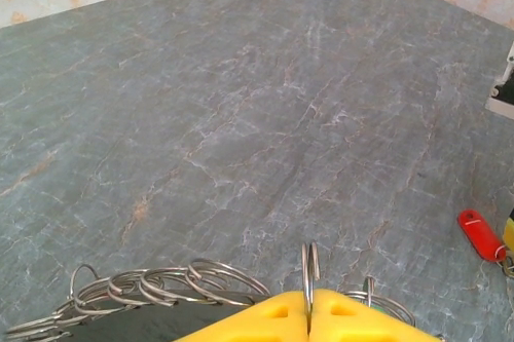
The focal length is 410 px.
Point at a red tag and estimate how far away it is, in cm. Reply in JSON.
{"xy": [487, 243], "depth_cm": 30.7}
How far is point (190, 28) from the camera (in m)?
0.508
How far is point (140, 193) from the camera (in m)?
0.321
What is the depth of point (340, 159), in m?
0.368
